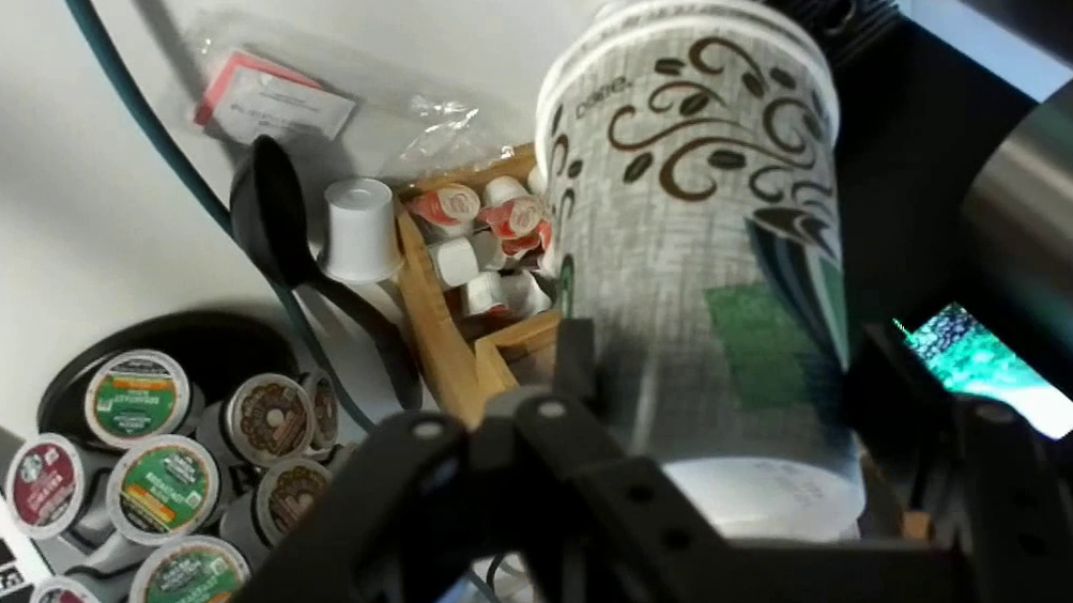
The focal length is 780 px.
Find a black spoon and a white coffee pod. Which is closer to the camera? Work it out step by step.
Black spoon: at (264, 194), depth ≈ 37.7 cm
White coffee pod: at (364, 258), depth ≈ 44.1 cm
Compare the depths: 37.7 < 44.1
Closer to the camera: black spoon
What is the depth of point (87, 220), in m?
0.391
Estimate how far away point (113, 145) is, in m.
0.372
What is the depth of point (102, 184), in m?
0.382
